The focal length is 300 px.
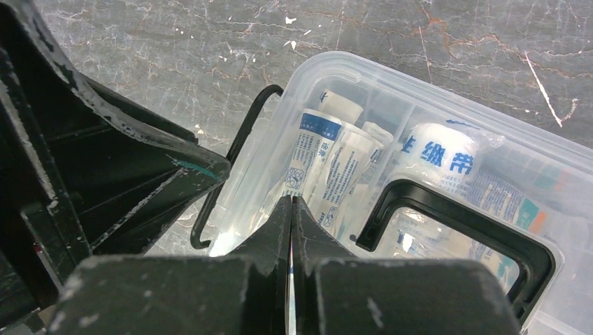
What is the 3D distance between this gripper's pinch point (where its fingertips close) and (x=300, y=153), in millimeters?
29

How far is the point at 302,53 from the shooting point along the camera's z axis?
0.293 metres

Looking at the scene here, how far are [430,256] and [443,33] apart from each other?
0.216 meters

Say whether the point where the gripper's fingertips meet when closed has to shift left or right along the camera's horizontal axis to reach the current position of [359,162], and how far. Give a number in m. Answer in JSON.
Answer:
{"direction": "right", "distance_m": 0.034}

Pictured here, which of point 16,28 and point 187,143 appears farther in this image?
point 187,143

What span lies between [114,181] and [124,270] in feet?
0.293

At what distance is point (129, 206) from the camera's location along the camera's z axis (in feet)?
0.391

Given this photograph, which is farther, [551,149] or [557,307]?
[557,307]

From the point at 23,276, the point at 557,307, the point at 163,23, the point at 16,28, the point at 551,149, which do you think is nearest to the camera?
the point at 16,28

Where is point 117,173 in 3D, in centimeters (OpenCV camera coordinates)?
(-6.3, 0.2, 10.7)

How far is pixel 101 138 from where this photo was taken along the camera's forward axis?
0.092 metres

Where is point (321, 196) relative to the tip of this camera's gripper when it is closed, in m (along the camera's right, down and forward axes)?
(0.015, -0.002, 0.007)

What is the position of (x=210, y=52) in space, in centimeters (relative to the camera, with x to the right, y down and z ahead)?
(-8.8, -12.1, 31.4)

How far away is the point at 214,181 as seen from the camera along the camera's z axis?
15.6 cm

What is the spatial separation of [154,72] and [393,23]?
9.87 inches

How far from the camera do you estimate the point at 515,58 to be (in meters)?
0.254

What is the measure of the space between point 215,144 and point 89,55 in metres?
0.192

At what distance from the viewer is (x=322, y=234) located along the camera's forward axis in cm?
9.5

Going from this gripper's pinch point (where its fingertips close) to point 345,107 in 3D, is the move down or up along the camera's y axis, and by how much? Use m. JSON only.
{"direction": "up", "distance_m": 0.048}

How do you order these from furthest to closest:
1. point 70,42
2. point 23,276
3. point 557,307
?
point 70,42 → point 557,307 → point 23,276

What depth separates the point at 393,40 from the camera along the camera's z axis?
0.276 metres

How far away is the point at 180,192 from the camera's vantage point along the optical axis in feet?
0.458

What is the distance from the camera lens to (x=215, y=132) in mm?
310

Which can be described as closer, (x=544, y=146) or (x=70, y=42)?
(x=544, y=146)

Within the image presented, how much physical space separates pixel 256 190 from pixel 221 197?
0.080 ft

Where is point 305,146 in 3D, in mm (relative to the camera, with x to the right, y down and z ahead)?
(6, -12, 163)

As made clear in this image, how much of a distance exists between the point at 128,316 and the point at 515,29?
0.331 meters
